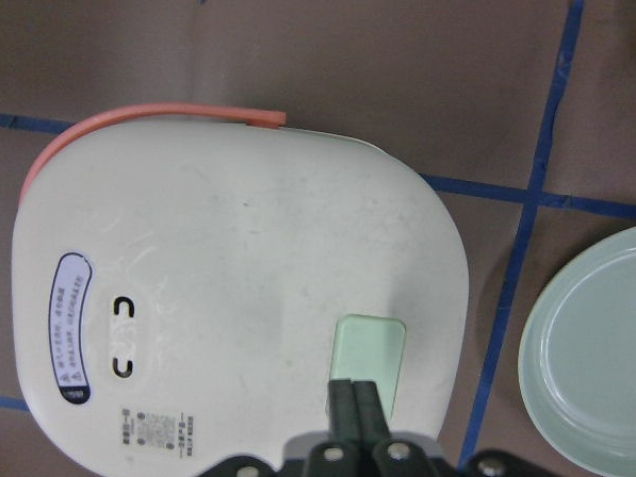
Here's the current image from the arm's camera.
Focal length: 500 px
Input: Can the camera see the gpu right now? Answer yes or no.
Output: no
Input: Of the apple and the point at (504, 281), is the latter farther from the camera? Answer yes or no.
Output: There isn't an apple in this view.
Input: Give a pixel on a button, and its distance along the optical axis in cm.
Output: (370, 349), 18.5 cm
